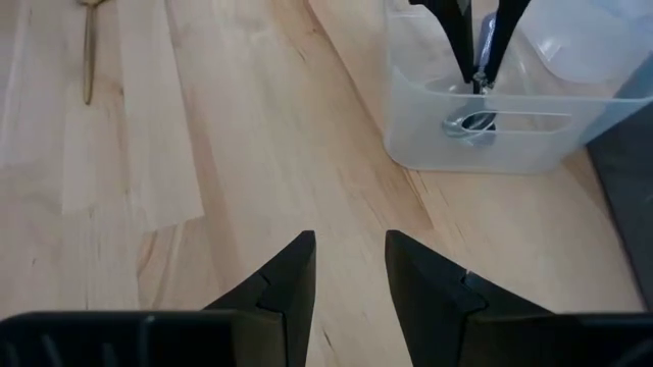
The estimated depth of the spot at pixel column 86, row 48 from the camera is 30.3 centimeters.
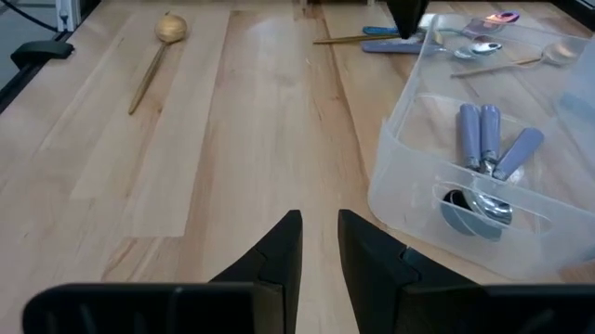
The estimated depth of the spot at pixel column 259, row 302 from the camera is 3.9 centimeters.
